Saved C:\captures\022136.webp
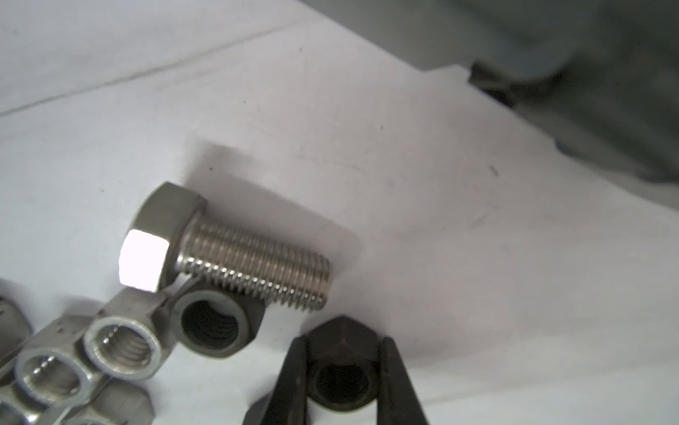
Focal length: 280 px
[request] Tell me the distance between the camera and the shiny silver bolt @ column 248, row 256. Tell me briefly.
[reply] Looks like 6.7cm.
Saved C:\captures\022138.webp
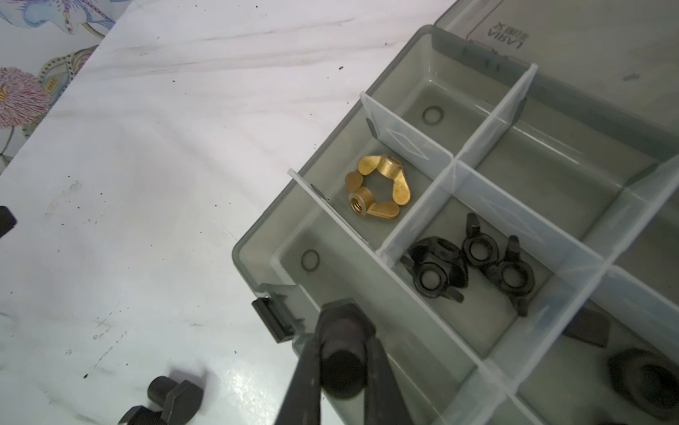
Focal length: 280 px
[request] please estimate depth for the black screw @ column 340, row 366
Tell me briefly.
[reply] Looks like 8.5cm.
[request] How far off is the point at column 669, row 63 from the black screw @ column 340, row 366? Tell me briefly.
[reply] That's roughly 26.8cm.
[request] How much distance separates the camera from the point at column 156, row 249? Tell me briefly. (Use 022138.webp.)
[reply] About 27.7cm.
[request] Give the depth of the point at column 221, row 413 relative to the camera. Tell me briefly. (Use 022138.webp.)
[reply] That's 21.2cm.
